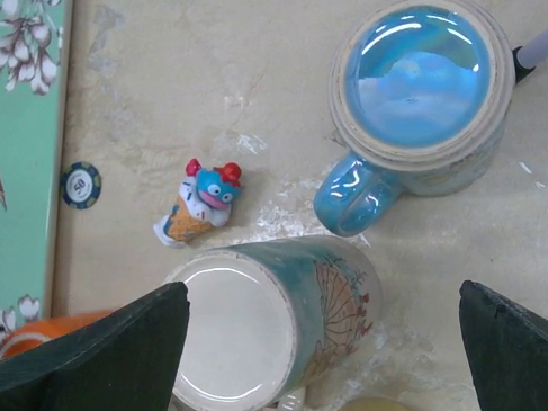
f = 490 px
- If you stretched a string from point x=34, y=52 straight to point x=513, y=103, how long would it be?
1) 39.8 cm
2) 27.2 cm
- 1
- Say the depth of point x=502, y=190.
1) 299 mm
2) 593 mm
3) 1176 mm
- 1
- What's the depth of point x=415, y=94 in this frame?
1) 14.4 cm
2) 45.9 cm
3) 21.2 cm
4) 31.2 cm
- 3
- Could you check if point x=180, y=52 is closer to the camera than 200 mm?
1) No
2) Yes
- 1
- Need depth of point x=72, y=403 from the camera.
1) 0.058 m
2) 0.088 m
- 2
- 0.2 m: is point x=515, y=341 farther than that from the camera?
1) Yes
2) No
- 2
